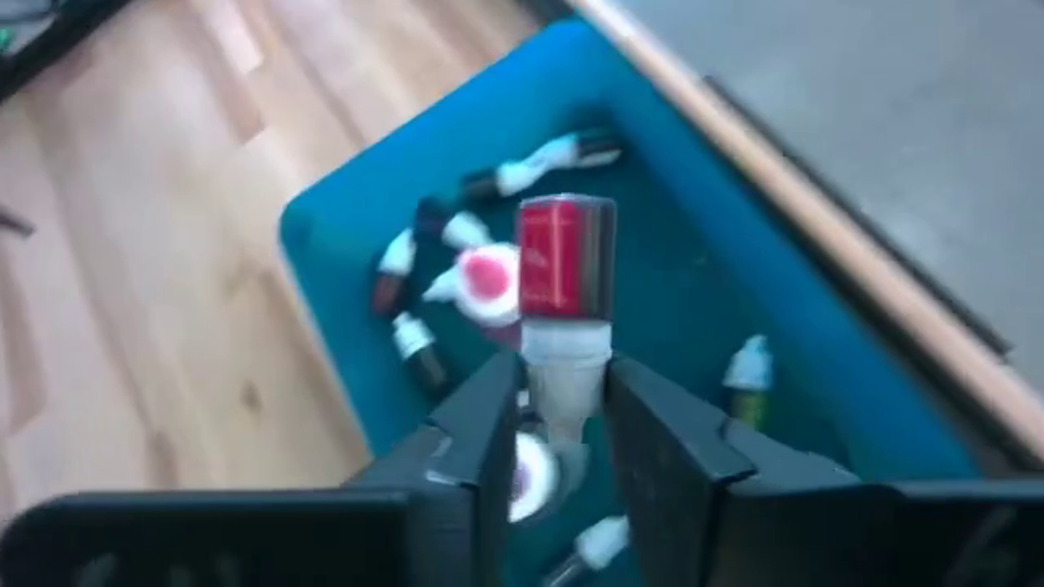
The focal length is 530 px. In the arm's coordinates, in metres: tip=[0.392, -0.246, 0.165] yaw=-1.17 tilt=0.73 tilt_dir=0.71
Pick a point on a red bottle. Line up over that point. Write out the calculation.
Red bottle: pixel (565, 260)
Where the gripper would land: (573, 382)
Error right in the picture ≈ 0.003 m
Error up in the picture ≈ 0.018 m
Picture right, in the arm's axes = (cos(yaw), sin(yaw)) = (cos(-1.17), sin(-1.17)) = (0.390, -0.921)
Picture up, in the arm's axes = (-sin(yaw), cos(yaw)) = (0.921, 0.390)
Move = error right × picture right + error up × picture up = 0.003 × (0.390, -0.921) + 0.018 × (0.921, 0.390) = (0.018, 0.004) m
New position = tip + move = (0.392, -0.246) + (0.018, 0.004) = (0.410, -0.242) m
Length of the move = √(0.018² + 0.004²) = 0.018 m
Lined up to begin with (within 0.02 m)? 0.018 < 0.02, so yes
